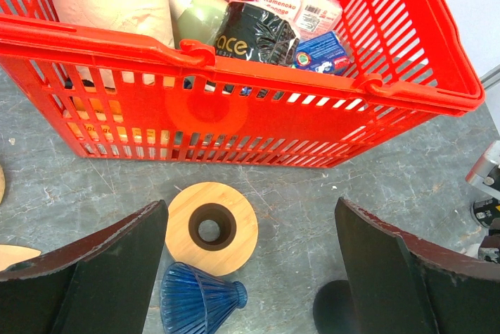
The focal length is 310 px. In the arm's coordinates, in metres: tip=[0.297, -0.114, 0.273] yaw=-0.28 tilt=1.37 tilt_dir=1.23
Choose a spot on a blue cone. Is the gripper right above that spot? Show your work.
Blue cone: pixel (201, 299)
Going straight down, the gripper lands at: (192, 270)
Error right in the picture ≈ 0.011 m
Error up in the picture ≈ -0.027 m
Picture right, in the arm's axes = (cos(yaw), sin(yaw)) = (cos(-0.28), sin(-0.28)) = (0.961, -0.276)
Picture up, in the arm's axes = (-sin(yaw), cos(yaw)) = (0.276, 0.961)
Move = error right * picture right + error up * picture up = 0.011 * (0.961, -0.276) + (-0.027) * (0.276, 0.961) = (0.003, -0.029) m
New position = tip + move = (0.297, -0.114) + (0.003, -0.029) = (0.300, -0.143) m
Length of the move = sqrt(0.003^2 + (-0.029)^2) = 0.029 m
Lined up (within 0.02 m)? 0.029 >= 0.02, so no
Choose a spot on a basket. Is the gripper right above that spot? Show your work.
Basket: pixel (297, 118)
Going straight down, the gripper lands at: (192, 270)
Error right in the picture ≈ 0.079 m
Error up in the picture ≈ 0.141 m
Picture right, in the arm's axes = (cos(yaw), sin(yaw)) = (cos(-0.28), sin(-0.28)) = (0.961, -0.276)
Picture up, in the arm's axes = (-sin(yaw), cos(yaw)) = (0.276, 0.961)
Move = error right * picture right + error up * picture up = 0.079 * (0.961, -0.276) + 0.141 * (0.276, 0.961) = (0.115, 0.114) m
New position = tip + move = (0.297, -0.114) + (0.115, 0.114) = (0.412, 0.000) m
Length of the move = sqrt(0.115^2 + 0.114^2) = 0.162 m
Lined up (within 0.02 m)? 0.162 >= 0.02, so no
